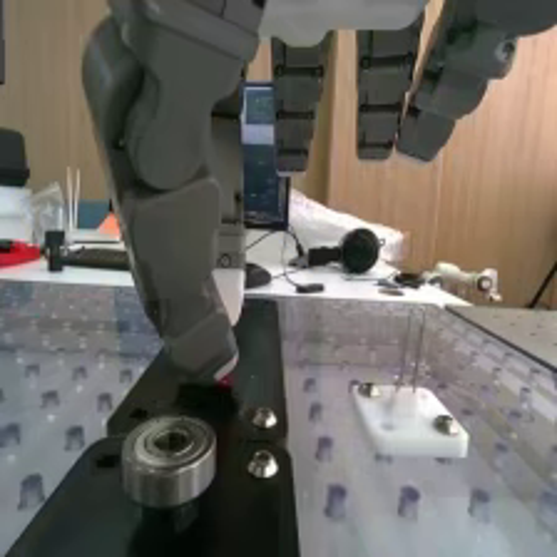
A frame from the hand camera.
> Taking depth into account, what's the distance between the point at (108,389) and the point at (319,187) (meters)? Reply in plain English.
The actual distance between the point at (108,389) and the point at (319,187) is close to 2.570 m.
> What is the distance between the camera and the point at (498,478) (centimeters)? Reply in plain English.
Looking through the camera, the point at (498,478) is about 12.7 cm away.
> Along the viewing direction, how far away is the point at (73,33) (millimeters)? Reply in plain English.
Measured from the camera, the point at (73,33) is 2514 mm away.
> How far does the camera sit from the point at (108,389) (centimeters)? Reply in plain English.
The point at (108,389) sits 16.8 cm from the camera.
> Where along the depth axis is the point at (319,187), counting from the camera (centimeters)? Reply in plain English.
The range from the camera to the point at (319,187) is 264.7 cm.
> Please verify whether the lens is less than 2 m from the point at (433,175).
no
